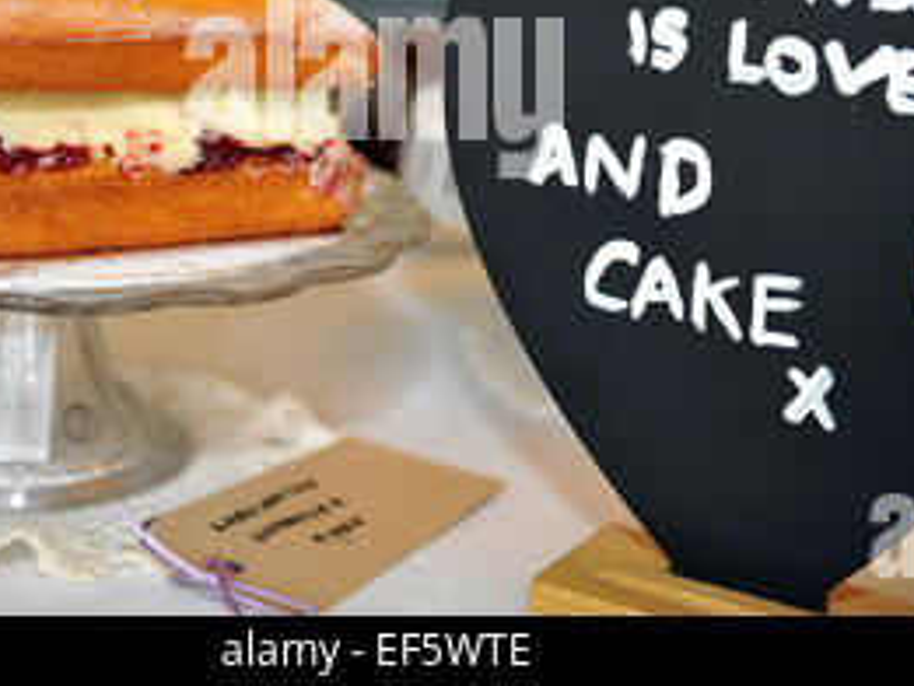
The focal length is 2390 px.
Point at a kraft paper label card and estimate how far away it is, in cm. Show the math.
Position in the image: (323, 519)
Endpoints: (159, 540), (499, 484)
Apparent size = sqrt((499 - 159)**2 + (540 - 484)**2) = 345 px
Actual size ~ 9.7 cm
Distance = focal length * actual size / apparent size = 2390 * 9.7 / 345 = 67.2 cm
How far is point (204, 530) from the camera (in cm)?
65.5
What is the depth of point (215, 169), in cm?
68.6
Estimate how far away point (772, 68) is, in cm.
58.5
